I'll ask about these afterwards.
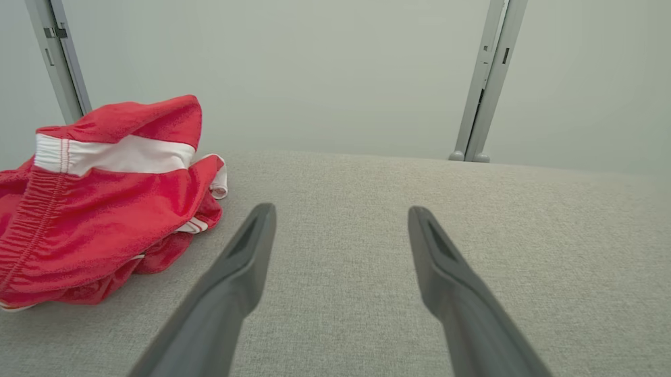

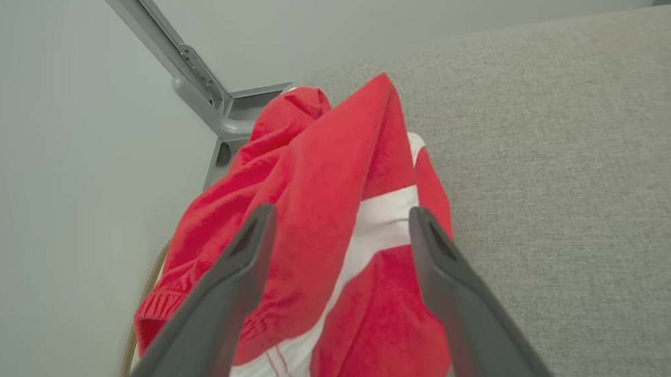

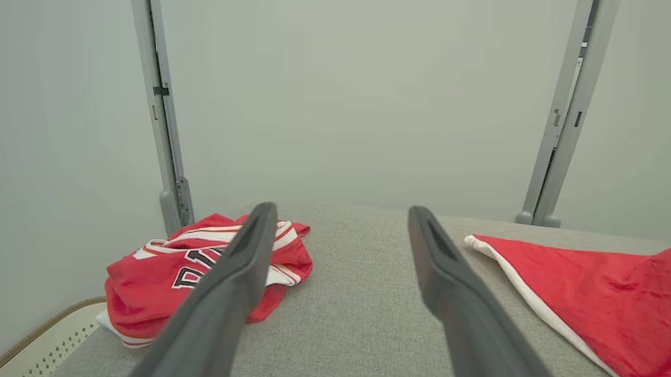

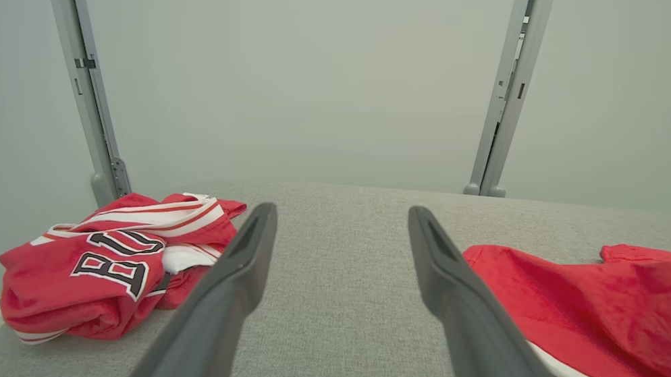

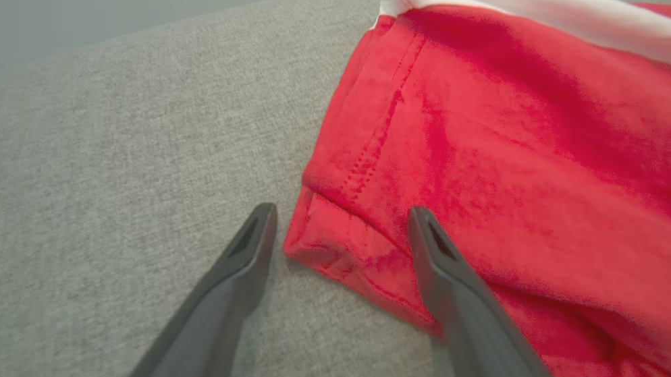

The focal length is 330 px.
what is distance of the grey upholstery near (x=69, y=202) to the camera About 11.9 cm.
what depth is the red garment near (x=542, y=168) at About 10.5 cm.
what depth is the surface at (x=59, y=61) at About 18.9 cm.
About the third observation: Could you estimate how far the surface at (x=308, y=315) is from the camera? About 31.0 cm.
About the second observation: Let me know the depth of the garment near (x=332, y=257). About 11.4 cm.
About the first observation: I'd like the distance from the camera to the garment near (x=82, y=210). About 22.3 cm.
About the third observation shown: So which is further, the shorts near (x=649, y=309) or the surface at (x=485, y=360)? The shorts near (x=649, y=309).
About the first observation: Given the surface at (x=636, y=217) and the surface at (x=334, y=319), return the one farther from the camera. The surface at (x=636, y=217).
